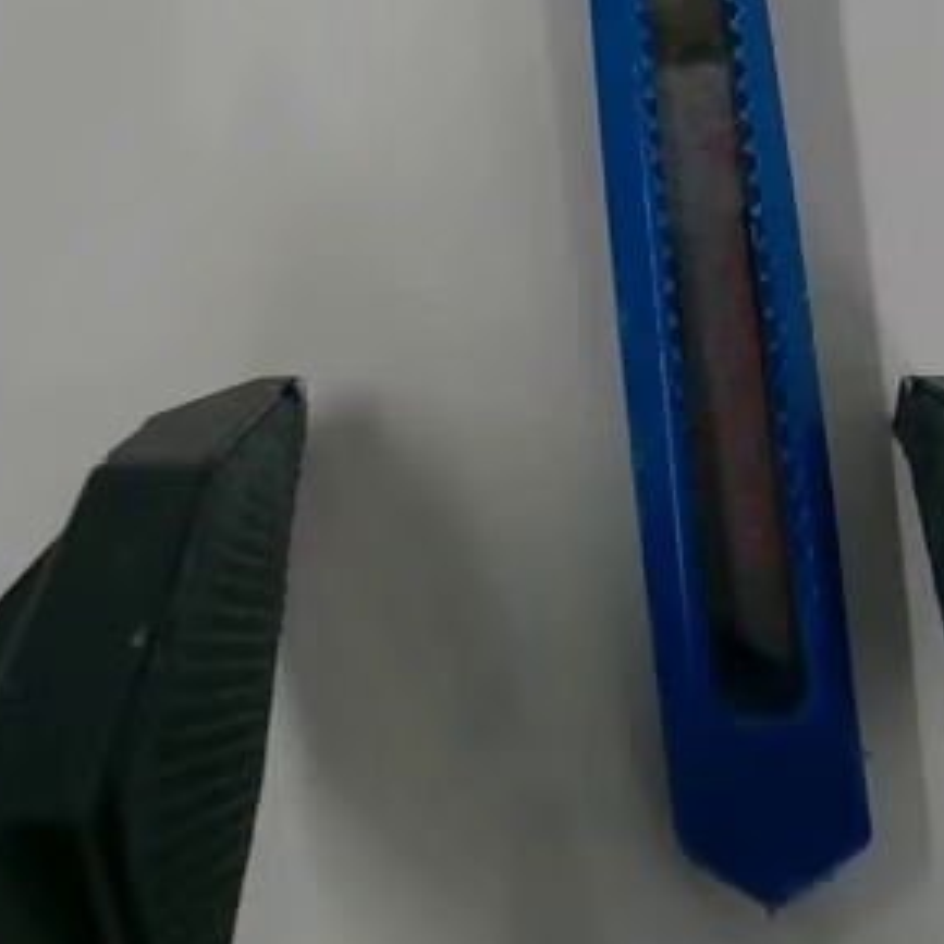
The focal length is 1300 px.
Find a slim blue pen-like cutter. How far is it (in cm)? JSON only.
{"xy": [716, 354], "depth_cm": 10.0}
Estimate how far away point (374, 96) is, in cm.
11.2
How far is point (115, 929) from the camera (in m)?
0.063
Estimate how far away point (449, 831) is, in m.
0.100
